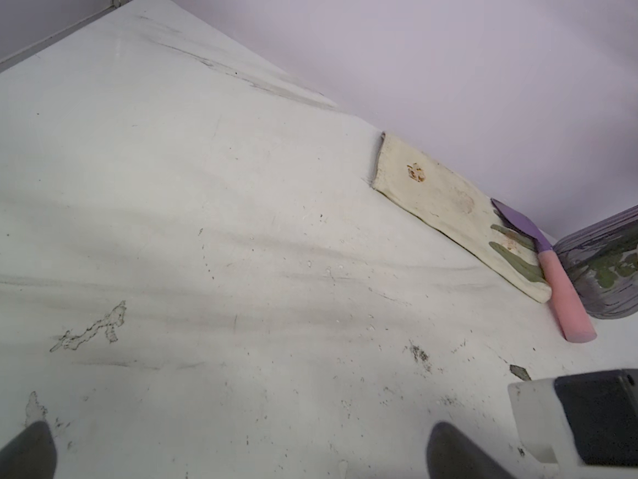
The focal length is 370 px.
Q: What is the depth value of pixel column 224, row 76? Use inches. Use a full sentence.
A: The camera is separated from pixel column 224, row 76 by 16.6 inches.
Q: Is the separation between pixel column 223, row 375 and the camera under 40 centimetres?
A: yep
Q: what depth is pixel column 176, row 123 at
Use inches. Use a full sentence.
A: Relative to the camera, pixel column 176, row 123 sits at a depth of 13.2 inches.
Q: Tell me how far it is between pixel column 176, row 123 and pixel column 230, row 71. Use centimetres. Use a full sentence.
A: The vector from pixel column 176, row 123 to pixel column 230, row 71 has a length of 13.4 centimetres.
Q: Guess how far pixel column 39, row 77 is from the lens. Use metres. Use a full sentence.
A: The distance between the lens and pixel column 39, row 77 is 0.276 metres.
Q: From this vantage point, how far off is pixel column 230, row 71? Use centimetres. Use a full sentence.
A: The camera sees pixel column 230, row 71 at a depth of 43.4 centimetres.
